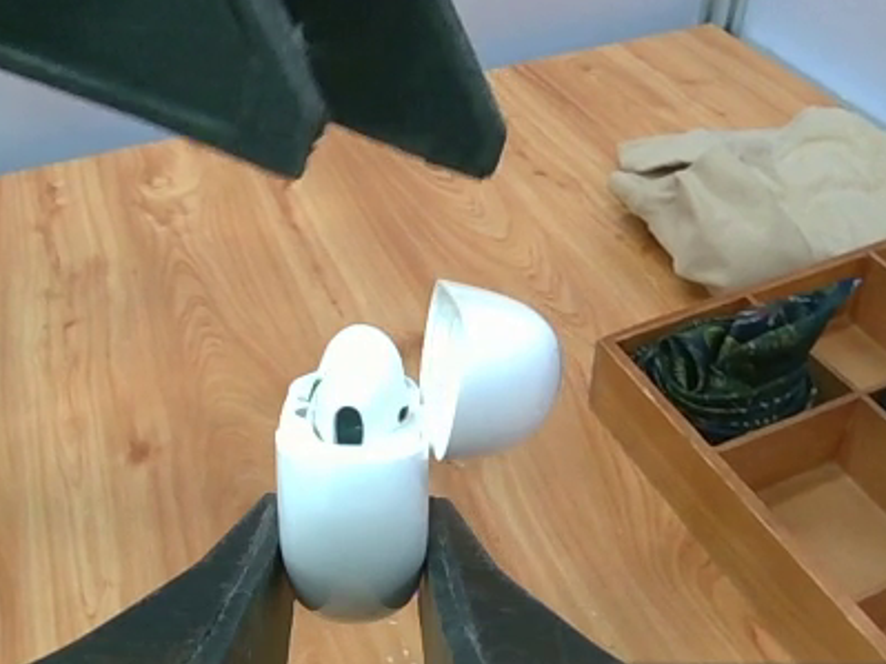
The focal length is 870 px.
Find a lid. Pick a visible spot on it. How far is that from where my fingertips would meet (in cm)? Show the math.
Where the fingertips would meet: pixel (358, 519), depth ≈ 14.9 cm
Lid: pixel (487, 345), depth ≈ 10.9 cm
Forward = object depth - fingertip depth = 10.9 - 14.9 = -4.0 cm
Right of the fingertips ≈ 1.8 cm
Down from the fingertips ≈ -2.7 cm
Distance = √(forward² + right² + down²) = √((-4.0)² + 1.8² + (-2.7)²) = 5.2 cm
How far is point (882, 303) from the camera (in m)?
0.479
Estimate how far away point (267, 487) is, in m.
0.446
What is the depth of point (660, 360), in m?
0.407
